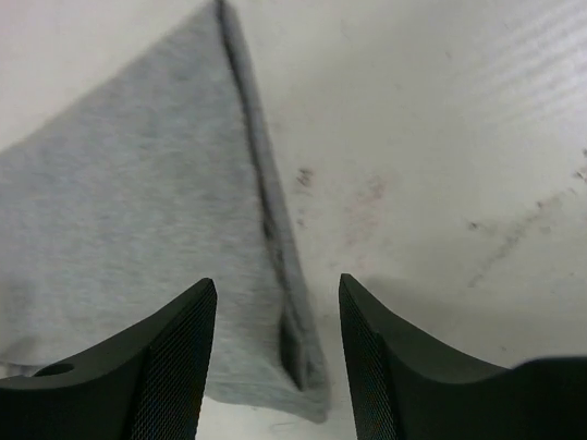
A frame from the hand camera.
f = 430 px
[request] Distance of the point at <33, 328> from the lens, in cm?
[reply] roughly 34.5 cm
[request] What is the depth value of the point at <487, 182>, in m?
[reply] roughly 0.135 m
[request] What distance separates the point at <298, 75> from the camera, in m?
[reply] roughly 0.170 m
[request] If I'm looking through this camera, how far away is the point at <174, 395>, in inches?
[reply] roughly 3.8 in
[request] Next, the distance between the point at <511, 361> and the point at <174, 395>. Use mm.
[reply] roughly 105 mm
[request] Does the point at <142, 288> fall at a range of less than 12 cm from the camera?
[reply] no
